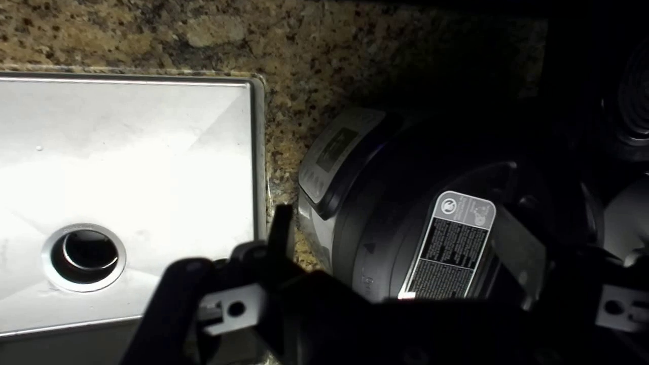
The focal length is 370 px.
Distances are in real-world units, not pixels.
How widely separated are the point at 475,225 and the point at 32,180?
595 millimetres

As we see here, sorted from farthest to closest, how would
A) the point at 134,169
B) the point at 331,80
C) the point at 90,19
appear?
1. the point at 134,169
2. the point at 331,80
3. the point at 90,19

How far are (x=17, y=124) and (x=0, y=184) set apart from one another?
0.091 metres

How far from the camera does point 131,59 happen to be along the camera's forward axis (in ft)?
1.287

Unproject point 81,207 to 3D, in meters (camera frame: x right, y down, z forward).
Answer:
(-0.371, 0.036, 0.563)

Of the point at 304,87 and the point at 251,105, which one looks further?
the point at 251,105

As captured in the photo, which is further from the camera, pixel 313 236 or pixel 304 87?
pixel 304 87

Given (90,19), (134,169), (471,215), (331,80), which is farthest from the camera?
(134,169)

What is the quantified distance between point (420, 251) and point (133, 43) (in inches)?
14.00

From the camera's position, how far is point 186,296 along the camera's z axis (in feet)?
0.311

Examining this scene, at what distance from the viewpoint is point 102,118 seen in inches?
21.11

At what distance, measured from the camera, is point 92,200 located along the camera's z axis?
564 millimetres

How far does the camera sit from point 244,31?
41.6cm

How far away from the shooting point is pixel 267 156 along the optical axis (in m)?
0.460

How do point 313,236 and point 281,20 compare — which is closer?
point 313,236

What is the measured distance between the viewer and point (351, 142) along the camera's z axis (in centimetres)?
32.1

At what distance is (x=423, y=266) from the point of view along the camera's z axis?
25.9 centimetres

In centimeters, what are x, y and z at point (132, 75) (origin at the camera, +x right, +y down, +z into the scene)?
(-21.0, -11.7, 40.2)

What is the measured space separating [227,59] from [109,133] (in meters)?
0.250

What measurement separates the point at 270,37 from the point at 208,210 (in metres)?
0.308

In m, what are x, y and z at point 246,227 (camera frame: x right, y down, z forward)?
(-0.137, 0.075, 0.632)

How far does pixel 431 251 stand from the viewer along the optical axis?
25.8cm

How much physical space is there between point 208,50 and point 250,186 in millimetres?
252
